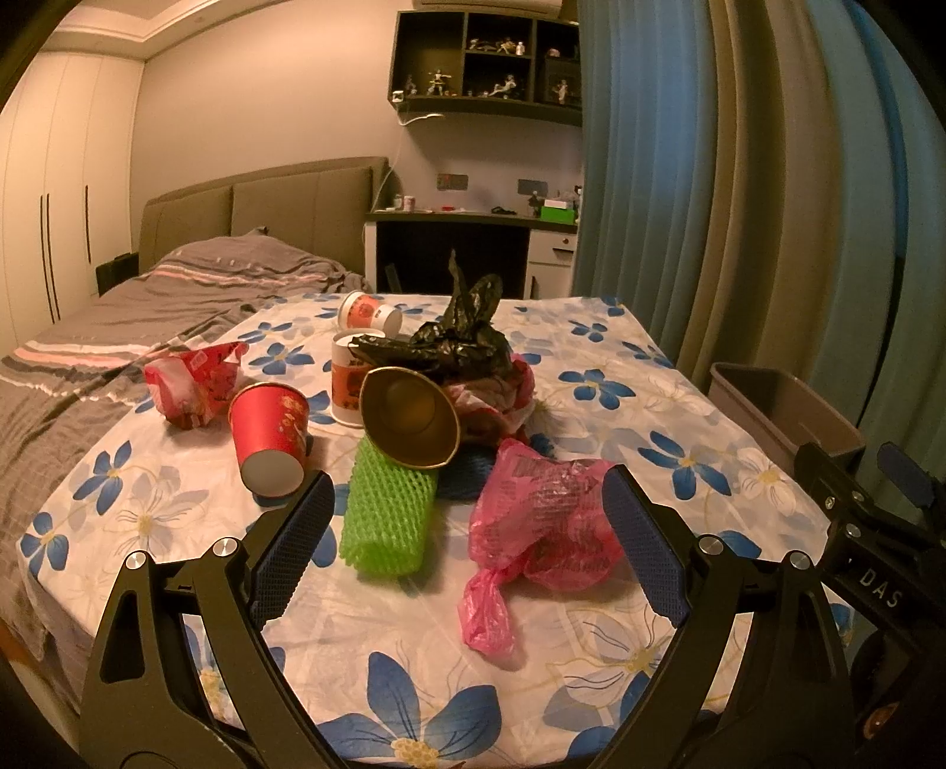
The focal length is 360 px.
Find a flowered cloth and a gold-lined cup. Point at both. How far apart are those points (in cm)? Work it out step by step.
Flowered cloth: at (680, 414), depth ≈ 39.3 cm
Gold-lined cup: at (411, 417), depth ≈ 26.5 cm
Difference in the image plane ≈ 30.6 cm
Depth difference = 39.3 - 26.5 = 12.8 cm
Total distance = sqrt(difference in the image plane^2 + depth difference^2) = sqrt(30.6^2 + 12.8^2) = 33.2 cm
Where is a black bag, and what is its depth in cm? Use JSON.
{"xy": [459, 343], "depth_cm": 28.1}
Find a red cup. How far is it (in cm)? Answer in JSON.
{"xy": [269, 435], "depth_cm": 23.5}
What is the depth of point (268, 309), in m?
0.672
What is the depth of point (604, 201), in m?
1.124
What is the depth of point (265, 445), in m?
0.226
